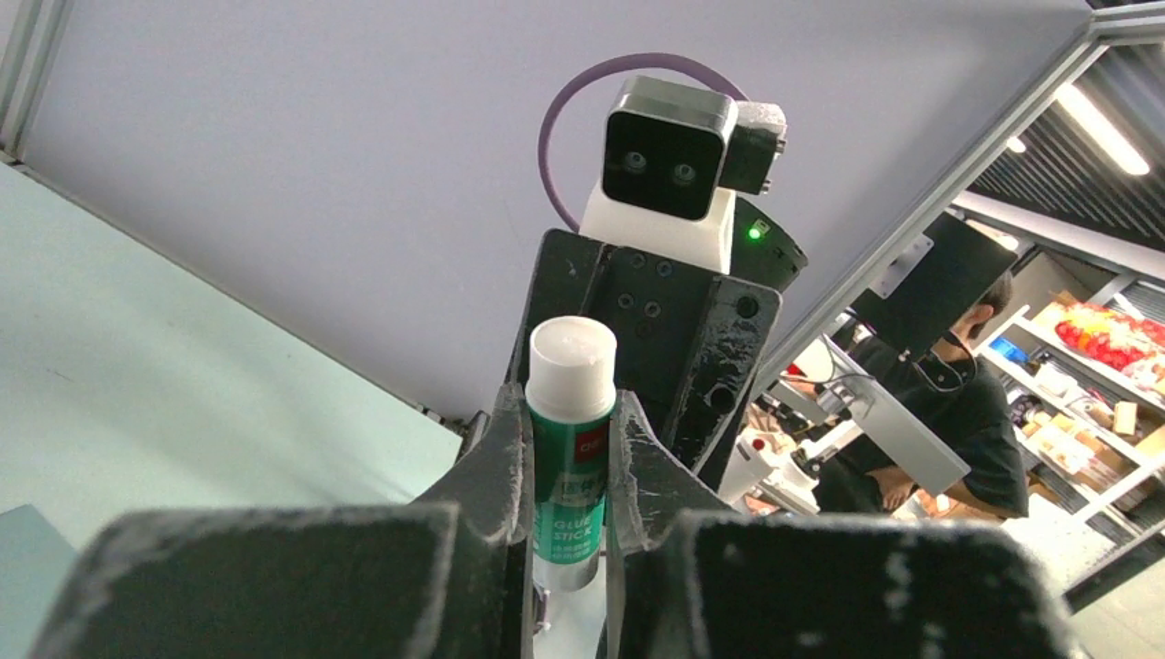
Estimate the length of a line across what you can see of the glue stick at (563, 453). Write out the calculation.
Actual size ≈ 1.2 cm
Edges: (534, 453), (606, 454)
Size in pixels = √((606 − 534)² + (454 − 453)²) = 72 px
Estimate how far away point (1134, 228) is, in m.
3.71
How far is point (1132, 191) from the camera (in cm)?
341.1
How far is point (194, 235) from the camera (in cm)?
82.9
